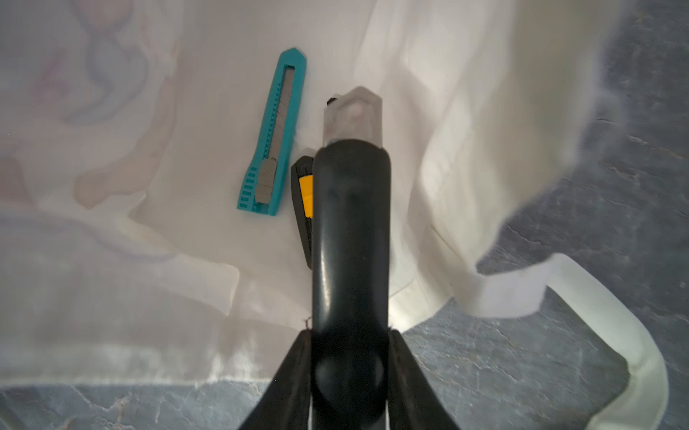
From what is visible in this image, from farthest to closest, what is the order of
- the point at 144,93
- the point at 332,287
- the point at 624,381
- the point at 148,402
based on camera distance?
the point at 144,93
the point at 148,402
the point at 624,381
the point at 332,287

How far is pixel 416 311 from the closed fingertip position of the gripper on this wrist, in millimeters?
118

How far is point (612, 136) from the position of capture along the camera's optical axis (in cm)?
18.6

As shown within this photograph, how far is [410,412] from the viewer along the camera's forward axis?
0.198 ft

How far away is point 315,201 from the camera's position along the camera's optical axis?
0.275 ft

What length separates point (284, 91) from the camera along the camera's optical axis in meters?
0.21

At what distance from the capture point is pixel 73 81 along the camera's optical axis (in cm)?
25.3

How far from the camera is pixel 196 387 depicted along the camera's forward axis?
0.21 metres

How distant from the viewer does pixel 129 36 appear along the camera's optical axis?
248 mm

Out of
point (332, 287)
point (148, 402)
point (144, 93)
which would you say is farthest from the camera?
point (144, 93)

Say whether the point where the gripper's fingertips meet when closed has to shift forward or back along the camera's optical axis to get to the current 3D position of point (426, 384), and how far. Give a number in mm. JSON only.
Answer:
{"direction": "back", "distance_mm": 28}

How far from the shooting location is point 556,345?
18.2 cm

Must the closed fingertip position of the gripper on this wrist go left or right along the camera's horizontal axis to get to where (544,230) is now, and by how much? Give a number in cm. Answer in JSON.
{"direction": "right", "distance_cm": 15.4}

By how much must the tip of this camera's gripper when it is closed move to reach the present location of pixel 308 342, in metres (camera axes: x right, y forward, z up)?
(-0.014, -0.009, 0.006)

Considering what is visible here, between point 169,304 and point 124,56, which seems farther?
point 124,56

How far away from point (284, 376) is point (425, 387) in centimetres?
4.0

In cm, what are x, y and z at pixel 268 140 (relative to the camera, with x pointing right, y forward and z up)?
(-6.6, 20.9, 5.6)

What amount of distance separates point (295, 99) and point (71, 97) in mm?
247

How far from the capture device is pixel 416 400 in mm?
62

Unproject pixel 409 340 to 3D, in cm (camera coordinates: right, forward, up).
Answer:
(5.2, 19.5, -9.9)

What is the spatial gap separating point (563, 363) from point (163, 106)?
402 mm

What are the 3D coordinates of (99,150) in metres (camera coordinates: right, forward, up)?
(-0.249, 0.243, 0.055)

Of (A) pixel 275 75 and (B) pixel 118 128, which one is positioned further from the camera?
(B) pixel 118 128

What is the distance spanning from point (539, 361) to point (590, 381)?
3.6 cm

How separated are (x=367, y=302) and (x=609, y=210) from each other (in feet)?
0.73

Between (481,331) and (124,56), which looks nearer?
(481,331)

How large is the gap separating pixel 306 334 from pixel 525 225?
0.620 ft
